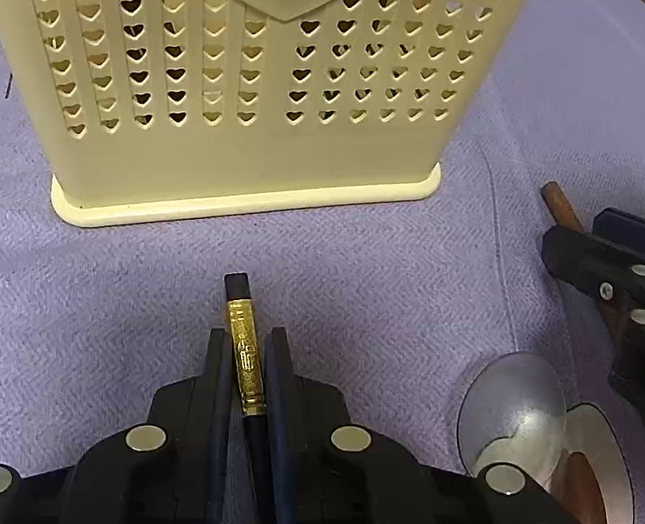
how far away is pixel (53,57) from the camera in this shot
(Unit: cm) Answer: 9.1cm
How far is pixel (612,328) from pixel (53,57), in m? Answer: 0.186m
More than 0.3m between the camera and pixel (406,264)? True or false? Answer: False
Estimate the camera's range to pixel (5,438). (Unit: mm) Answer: 103mm
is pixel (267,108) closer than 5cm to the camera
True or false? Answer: False
